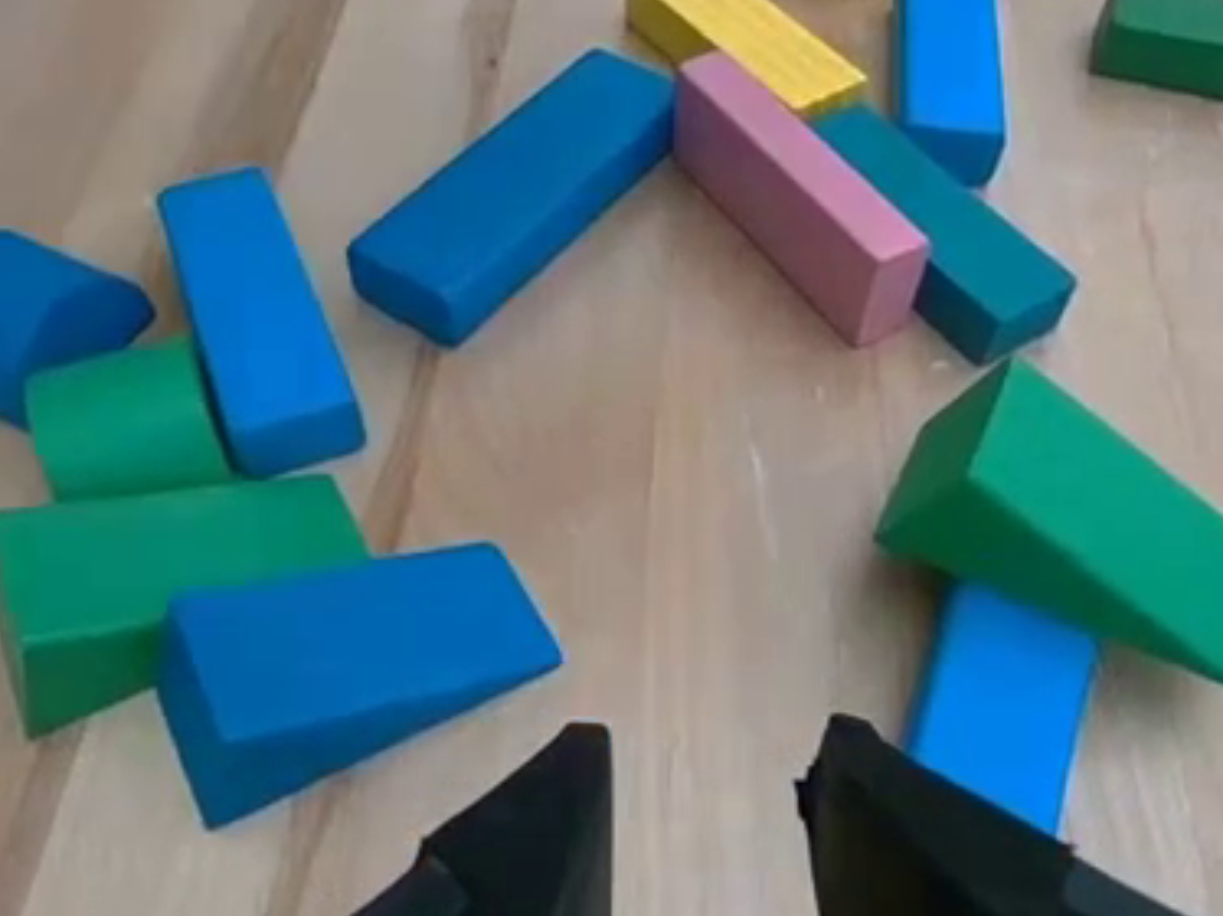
**Question:** From the viewpoint of someone standing in front of the camera but facing away from the lens, on which side, left or right, does the green block at (1038, 508) sit relative to the red block at (819, 217)?
**Answer:** right

**Question:** To slide the red block at (819, 217) toward the centre of the photo, which side of it should I push, right or left?
**Answer:** right

**Question:** If the blue block at (475, 230) and the green block at (1038, 508) exchange spots in this image, where does the blue block at (475, 230) sit relative to the green block at (1038, 508), left or right?
**Answer:** right

